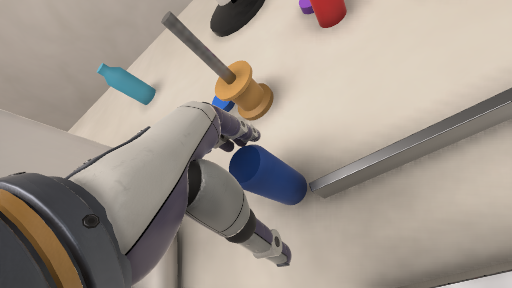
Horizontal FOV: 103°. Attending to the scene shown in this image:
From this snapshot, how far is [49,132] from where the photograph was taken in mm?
313

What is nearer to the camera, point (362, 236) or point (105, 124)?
point (362, 236)

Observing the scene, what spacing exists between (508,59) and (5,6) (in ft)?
7.328

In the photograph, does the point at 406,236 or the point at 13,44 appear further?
the point at 13,44

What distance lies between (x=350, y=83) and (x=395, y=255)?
199 mm

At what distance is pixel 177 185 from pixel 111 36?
6.483 ft

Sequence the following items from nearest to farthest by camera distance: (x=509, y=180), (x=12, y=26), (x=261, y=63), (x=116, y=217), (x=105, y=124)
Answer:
(x=116, y=217) < (x=509, y=180) < (x=261, y=63) < (x=105, y=124) < (x=12, y=26)

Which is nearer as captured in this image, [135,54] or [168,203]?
[168,203]

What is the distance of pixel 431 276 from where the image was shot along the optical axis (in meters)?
0.166

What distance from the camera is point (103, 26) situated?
1482 mm

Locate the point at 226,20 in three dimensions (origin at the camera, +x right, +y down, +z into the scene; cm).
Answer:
(-7.2, -30.3, 50.6)

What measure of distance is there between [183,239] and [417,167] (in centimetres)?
33.1

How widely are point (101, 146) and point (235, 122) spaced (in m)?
0.330

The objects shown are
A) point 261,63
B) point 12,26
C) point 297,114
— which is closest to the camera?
point 297,114

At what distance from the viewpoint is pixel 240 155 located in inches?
7.68

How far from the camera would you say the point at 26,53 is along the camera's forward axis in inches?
59.22

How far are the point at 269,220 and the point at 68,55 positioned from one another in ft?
6.903

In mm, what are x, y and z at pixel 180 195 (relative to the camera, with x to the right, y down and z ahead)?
(-30, 20, 82)

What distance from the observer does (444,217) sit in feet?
0.572

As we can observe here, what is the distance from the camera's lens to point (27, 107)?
1.828m

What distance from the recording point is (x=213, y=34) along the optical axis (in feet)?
1.838

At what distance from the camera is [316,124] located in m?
0.277

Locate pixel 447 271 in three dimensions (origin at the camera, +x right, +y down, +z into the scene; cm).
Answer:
(15.0, 10.0, 16.2)
